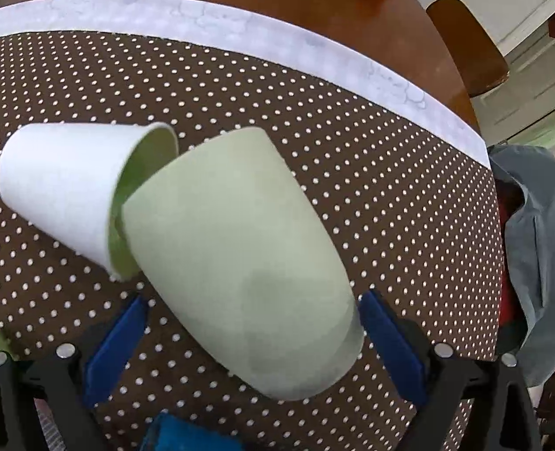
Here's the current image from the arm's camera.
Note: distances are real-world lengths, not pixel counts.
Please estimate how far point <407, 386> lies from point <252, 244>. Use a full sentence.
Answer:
In the real scene, point <407, 386> and point <252, 244> are separated by 7.4 cm, point to point.
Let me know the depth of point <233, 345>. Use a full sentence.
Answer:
From the viewpoint of this photo, point <233, 345> is 10.0 cm away.
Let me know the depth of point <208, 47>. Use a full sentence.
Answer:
The distance from the camera to point <208, 47> is 19.1 cm.
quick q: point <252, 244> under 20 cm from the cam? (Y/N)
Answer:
Y
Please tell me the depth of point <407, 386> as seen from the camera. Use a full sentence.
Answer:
The range from the camera to point <407, 386> is 7.1 cm.
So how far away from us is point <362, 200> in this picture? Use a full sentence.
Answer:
The distance from the camera to point <362, 200> is 19.8 cm.
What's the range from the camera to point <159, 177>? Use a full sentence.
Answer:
The distance between the lens and point <159, 177> is 8.4 cm.
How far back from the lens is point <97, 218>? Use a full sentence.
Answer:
Relative to the camera, point <97, 218> sits at a depth of 8.5 cm.
